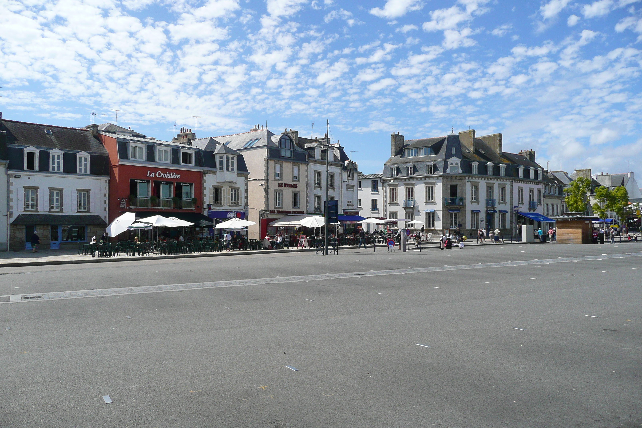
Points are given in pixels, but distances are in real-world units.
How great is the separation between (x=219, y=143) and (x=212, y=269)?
26.0 meters

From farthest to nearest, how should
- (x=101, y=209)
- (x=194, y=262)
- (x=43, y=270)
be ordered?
(x=101, y=209) → (x=194, y=262) → (x=43, y=270)

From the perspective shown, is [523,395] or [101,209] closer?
[523,395]

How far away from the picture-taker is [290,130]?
49.6 m

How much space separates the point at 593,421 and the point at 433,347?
2721 millimetres

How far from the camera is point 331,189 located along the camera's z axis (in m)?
51.9

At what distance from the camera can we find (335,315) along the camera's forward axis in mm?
9422

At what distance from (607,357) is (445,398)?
3069 millimetres

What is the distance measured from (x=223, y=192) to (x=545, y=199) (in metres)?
48.7

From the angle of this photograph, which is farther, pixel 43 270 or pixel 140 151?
pixel 140 151

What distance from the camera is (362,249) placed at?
3644 centimetres

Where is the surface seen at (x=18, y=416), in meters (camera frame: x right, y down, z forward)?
(-2.86, 1.92, 4.48)

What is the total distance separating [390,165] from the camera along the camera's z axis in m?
59.9

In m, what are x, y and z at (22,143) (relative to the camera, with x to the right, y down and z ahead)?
(-20.40, -4.81, 32.41)

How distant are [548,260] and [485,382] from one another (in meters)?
20.0

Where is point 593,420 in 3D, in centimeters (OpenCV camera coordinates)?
(257, 194, 447)

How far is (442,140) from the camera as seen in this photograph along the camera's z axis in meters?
57.2

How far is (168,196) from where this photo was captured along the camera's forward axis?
124 ft

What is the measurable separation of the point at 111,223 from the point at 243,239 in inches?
347

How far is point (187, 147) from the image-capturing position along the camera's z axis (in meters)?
39.0

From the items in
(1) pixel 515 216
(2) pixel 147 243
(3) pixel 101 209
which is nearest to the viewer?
(2) pixel 147 243

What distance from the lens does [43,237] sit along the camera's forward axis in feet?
106

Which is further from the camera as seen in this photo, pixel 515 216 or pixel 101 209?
pixel 515 216
